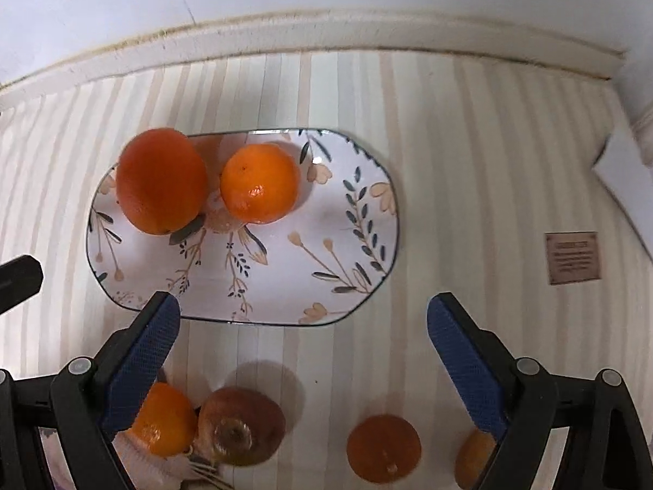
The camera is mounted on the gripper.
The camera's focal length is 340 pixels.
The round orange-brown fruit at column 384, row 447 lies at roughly 17.5 centimetres from the camera.
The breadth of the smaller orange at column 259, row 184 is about 6.2 centimetres.
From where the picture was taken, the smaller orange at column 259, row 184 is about 23.8 centimetres away.
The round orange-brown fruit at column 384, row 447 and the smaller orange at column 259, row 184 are 20.5 centimetres apart.
